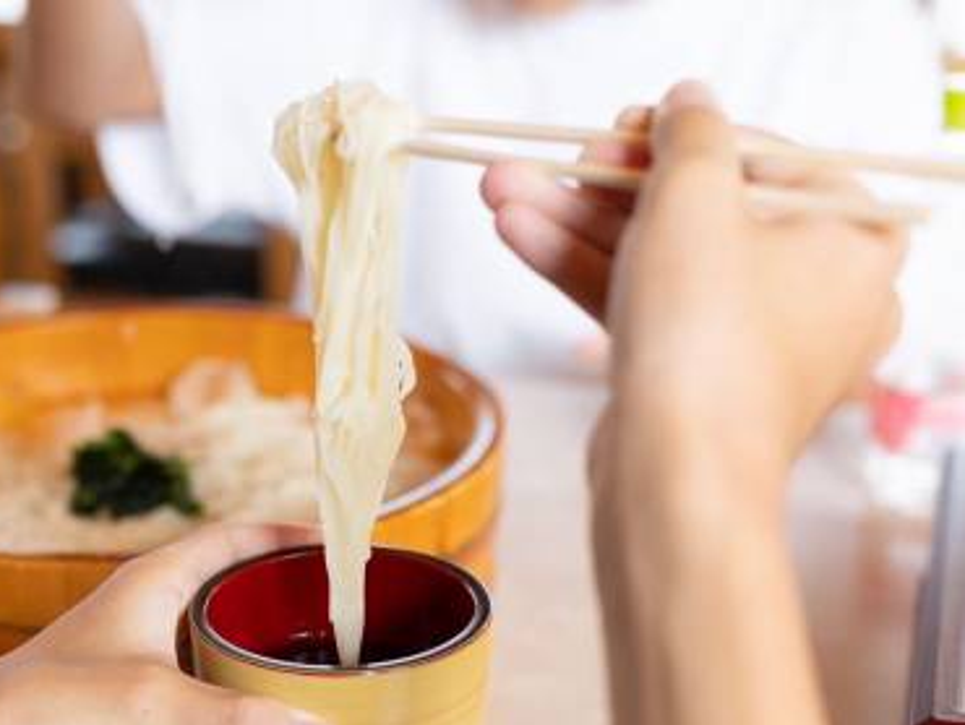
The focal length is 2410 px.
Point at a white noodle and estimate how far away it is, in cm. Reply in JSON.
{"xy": [353, 319], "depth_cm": 82.5}
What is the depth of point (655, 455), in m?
0.662
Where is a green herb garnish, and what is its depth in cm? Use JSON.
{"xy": [129, 481], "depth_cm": 98.5}
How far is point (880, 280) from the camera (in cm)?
73.0
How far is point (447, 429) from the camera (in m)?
1.038
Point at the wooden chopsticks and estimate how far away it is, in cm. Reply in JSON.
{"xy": [749, 149], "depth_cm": 74.1}
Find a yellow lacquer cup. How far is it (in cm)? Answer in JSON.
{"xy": [366, 700], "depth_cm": 75.4}
